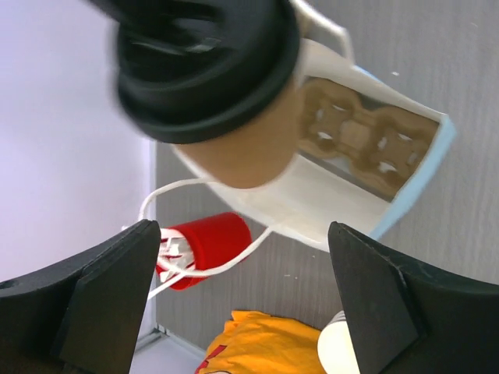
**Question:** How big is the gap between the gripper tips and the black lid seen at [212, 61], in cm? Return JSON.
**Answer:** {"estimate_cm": 7.6}

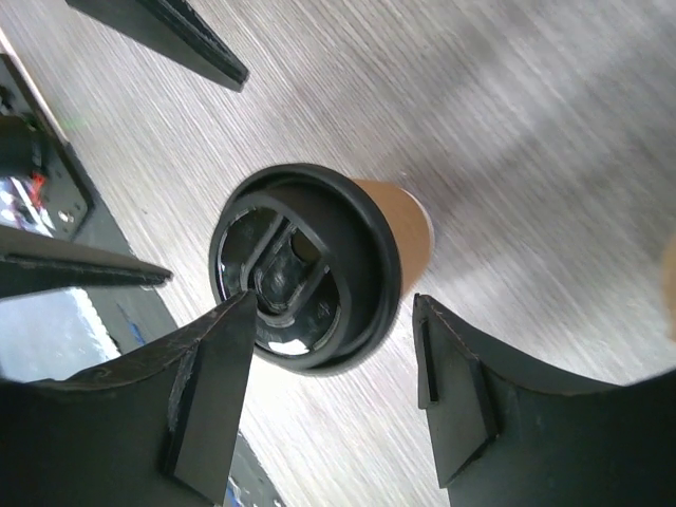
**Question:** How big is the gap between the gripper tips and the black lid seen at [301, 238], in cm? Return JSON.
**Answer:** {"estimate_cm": 2.6}

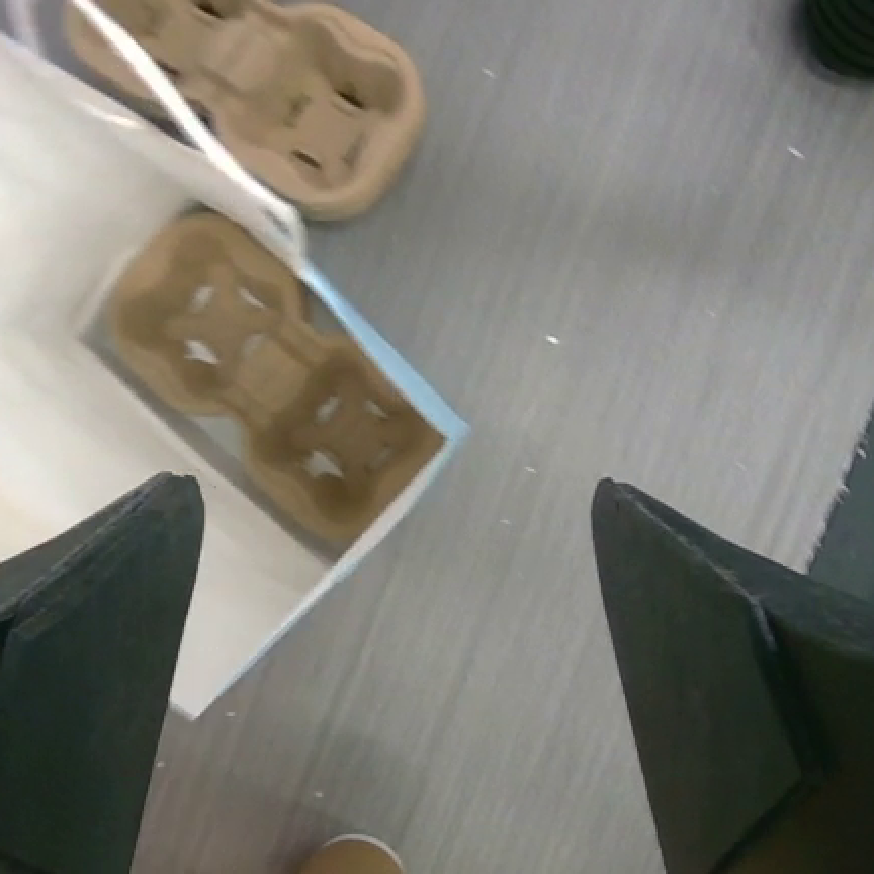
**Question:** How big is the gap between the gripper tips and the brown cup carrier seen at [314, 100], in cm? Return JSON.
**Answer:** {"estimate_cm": 39.3}

